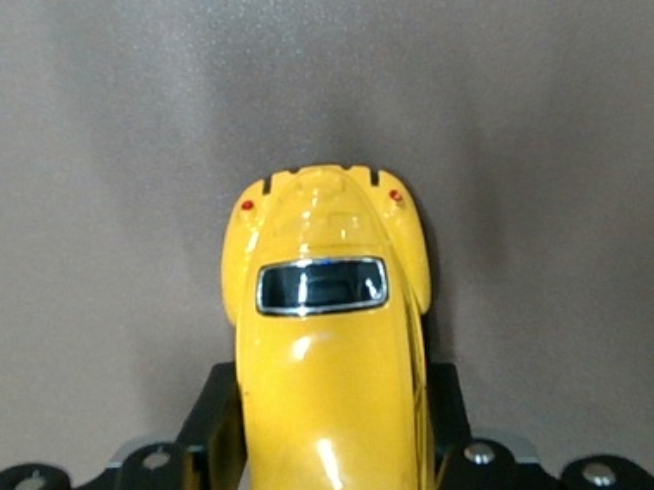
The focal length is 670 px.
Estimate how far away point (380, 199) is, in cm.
14.4
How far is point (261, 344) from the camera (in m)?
0.130
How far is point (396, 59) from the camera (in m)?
0.158
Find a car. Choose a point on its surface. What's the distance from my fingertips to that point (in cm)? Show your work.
Where the fingertips would meet: at (336, 394), depth: about 16.4 cm
Car: at (325, 244), depth: about 13.4 cm
Forward = object depth - fingertip depth = 13.4 - 16.4 = -3.0 cm
Right of the fingertips: about 0.0 cm
Down from the fingertips: about -4.1 cm
Total distance = sqrt(forward^2 + right^2 + down^2) = sqrt((-3.0)^2 + 0.0^2 + (-4.1)^2) = 5.1 cm
